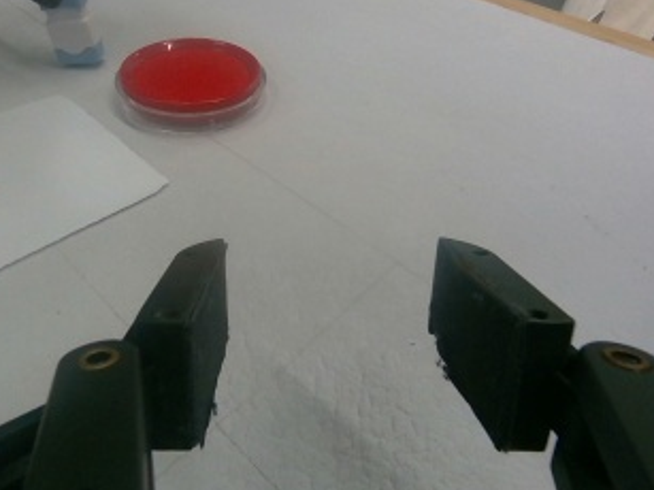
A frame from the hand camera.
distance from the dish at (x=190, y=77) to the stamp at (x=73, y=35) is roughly 7.6 cm
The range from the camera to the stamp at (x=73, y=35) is 24.8 cm.
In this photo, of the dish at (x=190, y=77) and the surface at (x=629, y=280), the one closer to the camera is the surface at (x=629, y=280).
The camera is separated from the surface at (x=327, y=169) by 22.1 cm.
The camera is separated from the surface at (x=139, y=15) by 31.9 cm.
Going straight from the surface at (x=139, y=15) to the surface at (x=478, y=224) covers 27.5 cm.
